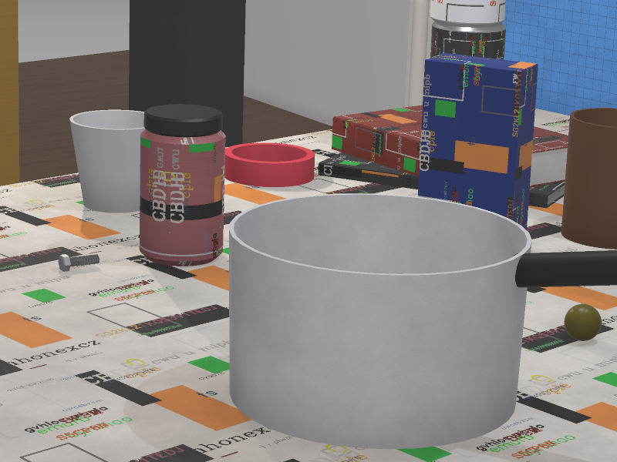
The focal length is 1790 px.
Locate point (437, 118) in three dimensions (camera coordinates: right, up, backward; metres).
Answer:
(0.111, 0.097, -1.544)

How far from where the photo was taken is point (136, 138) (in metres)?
1.622

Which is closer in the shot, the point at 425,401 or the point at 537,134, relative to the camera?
the point at 425,401

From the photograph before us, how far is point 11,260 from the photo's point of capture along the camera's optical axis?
1.489 metres

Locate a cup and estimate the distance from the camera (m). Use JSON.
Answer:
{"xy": [109, 159], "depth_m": 1.624}

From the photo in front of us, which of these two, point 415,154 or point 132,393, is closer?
point 132,393

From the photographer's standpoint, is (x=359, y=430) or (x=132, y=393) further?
(x=132, y=393)

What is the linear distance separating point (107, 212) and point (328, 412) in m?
0.575

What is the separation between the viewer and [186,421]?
1.157 metres

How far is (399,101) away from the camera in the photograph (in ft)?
18.048

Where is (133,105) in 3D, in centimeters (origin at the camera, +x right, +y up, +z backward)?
(-41.4, 29.5, -422.5)

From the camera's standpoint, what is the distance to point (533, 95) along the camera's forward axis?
153.7 cm

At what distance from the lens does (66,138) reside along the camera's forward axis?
18.135ft

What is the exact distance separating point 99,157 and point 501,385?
0.590 meters

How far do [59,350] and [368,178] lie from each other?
58.1cm

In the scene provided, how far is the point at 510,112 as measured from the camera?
4.963 feet

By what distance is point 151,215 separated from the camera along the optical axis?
148.1cm

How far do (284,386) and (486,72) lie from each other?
47.7cm
